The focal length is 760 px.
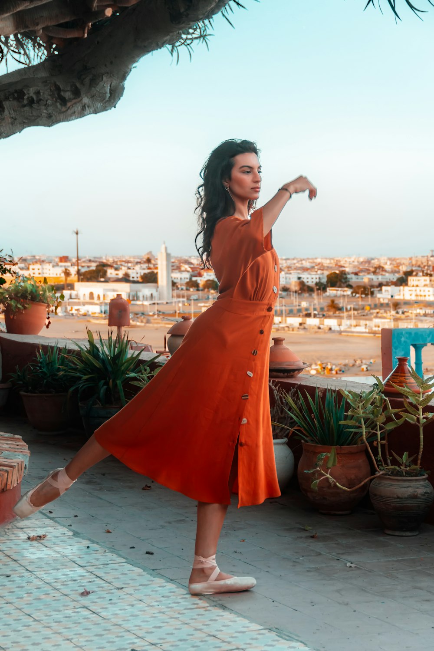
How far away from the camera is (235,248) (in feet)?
9.21

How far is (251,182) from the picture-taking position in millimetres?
2967

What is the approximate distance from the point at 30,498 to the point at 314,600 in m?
1.20

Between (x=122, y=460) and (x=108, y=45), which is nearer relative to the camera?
(x=122, y=460)

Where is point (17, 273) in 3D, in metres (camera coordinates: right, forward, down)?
(-2.27, 8.70, -0.60)

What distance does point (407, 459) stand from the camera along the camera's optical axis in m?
4.04

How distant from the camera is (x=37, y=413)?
6781 millimetres

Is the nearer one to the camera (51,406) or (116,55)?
(116,55)

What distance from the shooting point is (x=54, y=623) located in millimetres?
2553

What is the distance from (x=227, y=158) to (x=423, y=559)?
2.08 meters

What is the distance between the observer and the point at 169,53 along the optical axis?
5.49 meters

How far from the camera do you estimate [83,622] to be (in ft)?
8.42

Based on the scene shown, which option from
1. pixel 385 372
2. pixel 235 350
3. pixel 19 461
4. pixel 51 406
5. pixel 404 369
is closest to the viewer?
pixel 235 350

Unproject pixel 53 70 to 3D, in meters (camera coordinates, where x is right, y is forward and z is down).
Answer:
(-1.03, 4.81, -1.60)

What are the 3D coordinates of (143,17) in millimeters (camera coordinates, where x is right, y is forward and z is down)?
(-431, 4473, -1802)

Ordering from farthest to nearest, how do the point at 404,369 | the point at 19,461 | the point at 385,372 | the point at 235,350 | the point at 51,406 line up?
the point at 385,372, the point at 51,406, the point at 404,369, the point at 19,461, the point at 235,350

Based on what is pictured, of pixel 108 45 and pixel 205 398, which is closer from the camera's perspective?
pixel 205 398

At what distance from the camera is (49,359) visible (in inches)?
277

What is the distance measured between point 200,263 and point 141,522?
1.59 m

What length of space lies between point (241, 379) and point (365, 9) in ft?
8.03

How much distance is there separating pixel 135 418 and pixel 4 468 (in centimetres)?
90

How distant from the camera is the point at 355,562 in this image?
3516 mm

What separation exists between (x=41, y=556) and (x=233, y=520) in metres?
1.24
